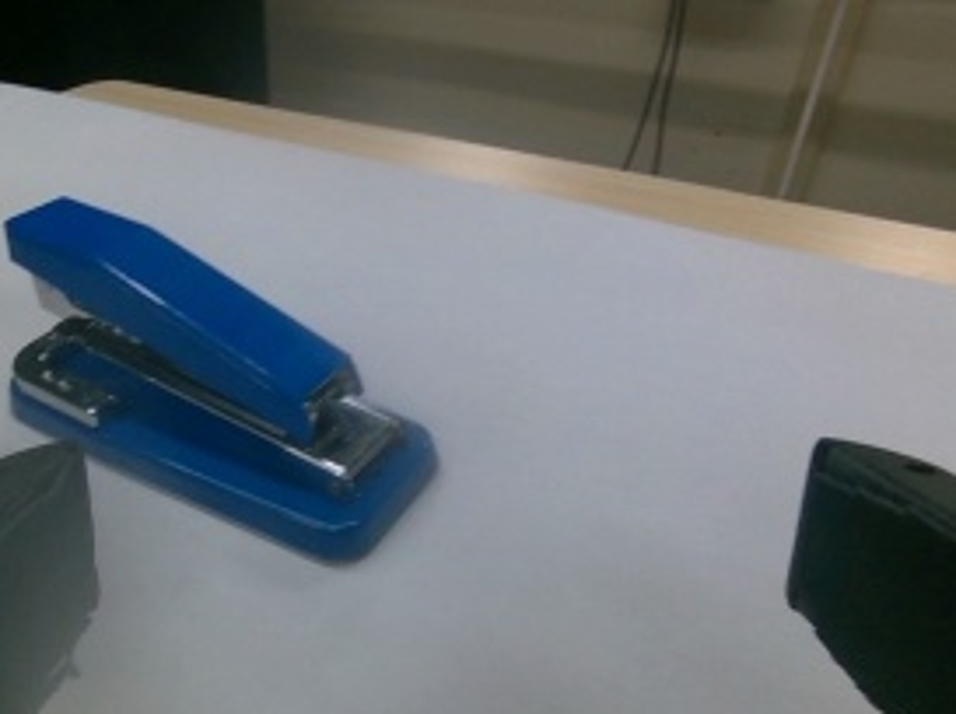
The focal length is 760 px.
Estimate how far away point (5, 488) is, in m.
0.079
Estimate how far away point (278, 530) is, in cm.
19.1
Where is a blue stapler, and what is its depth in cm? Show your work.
Location: (201, 393)
Edges: (153, 481), (249, 290)
Span in pixels = sqrt((249 - 153)^2 + (481 - 290)^2) = 214 px
True span ≈ 5.8 cm
Distance = focal length * true span / span in pixels = 760 * 5.8 / 214 = 20.6 cm
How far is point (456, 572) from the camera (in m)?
0.185
